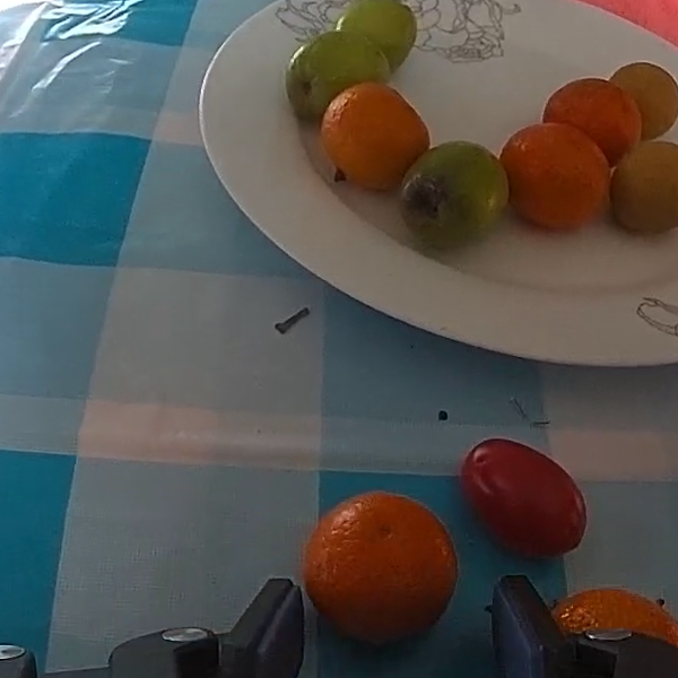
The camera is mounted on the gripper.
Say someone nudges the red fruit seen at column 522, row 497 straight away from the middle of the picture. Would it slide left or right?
right
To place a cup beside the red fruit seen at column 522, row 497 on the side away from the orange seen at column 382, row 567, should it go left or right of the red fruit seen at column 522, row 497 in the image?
right
